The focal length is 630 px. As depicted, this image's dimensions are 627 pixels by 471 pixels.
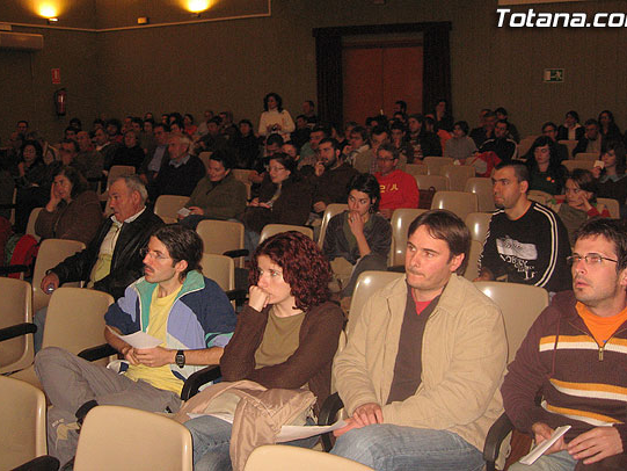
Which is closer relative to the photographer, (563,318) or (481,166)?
(563,318)

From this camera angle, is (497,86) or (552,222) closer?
(552,222)

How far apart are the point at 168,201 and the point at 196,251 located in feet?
10.5

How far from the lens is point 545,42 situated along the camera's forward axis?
419 inches

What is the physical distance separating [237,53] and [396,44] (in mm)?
3452

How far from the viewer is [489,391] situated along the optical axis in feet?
7.12

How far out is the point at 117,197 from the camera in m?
3.89

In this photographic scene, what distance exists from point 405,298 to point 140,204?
7.22 feet

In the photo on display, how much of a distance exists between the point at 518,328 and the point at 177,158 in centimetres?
490

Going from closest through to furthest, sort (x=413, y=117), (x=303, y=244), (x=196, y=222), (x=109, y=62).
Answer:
(x=303, y=244)
(x=196, y=222)
(x=413, y=117)
(x=109, y=62)

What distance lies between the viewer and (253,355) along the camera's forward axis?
8.04 feet

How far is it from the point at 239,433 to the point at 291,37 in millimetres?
11367

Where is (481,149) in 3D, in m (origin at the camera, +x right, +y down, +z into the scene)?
(2.32, -1.19, 8.68)

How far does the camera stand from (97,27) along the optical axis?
47.9ft

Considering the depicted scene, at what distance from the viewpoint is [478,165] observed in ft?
25.9

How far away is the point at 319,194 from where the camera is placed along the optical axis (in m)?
5.91

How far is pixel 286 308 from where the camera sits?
252 centimetres

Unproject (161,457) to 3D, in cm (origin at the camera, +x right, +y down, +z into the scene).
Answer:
(-43, 63, 178)

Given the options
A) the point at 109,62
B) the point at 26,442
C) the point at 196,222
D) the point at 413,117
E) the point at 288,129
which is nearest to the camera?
the point at 26,442

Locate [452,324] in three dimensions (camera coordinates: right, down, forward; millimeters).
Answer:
(488, 311, 2207)

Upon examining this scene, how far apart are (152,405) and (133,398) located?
0.08m

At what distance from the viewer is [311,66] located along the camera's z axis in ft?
41.0

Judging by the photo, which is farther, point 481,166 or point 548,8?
point 548,8
